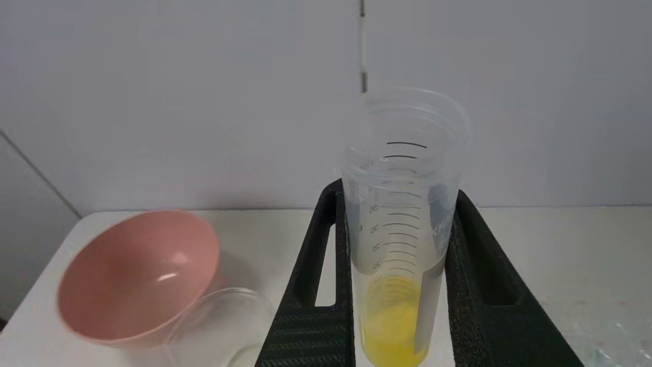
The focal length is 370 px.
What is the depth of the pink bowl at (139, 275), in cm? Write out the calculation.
Physical size ≈ 12.1 cm
Opposite edges: (96, 237), (180, 314)
Apparent size = √((180 − 96)² + (314 − 237)²) = 114 px
Distance from the camera = focal length × physical size / apparent size = 370 × 12.1 / 114 = 39.3 cm
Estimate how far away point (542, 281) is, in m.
0.429
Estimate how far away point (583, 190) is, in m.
0.477
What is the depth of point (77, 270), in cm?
37.4
